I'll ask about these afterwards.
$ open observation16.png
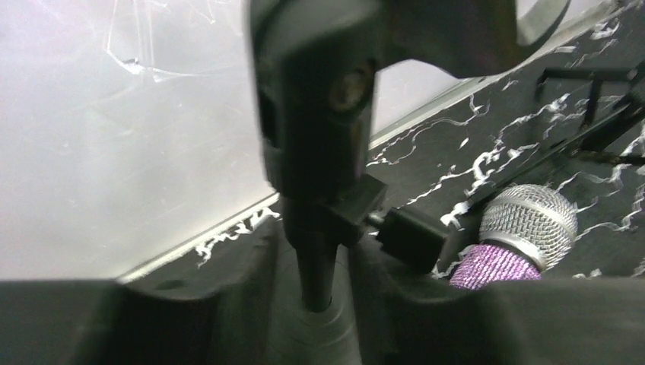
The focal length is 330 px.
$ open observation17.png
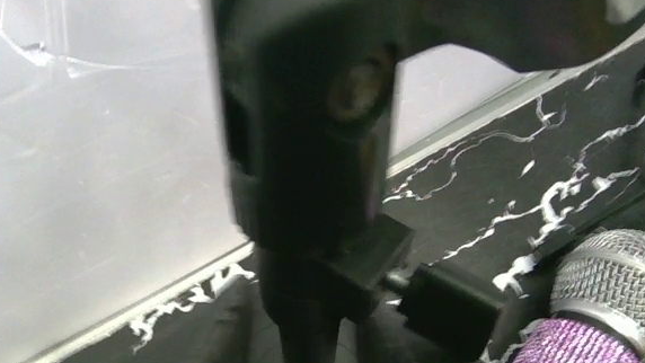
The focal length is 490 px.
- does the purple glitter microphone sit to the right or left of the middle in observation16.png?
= right
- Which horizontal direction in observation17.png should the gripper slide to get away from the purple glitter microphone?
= left
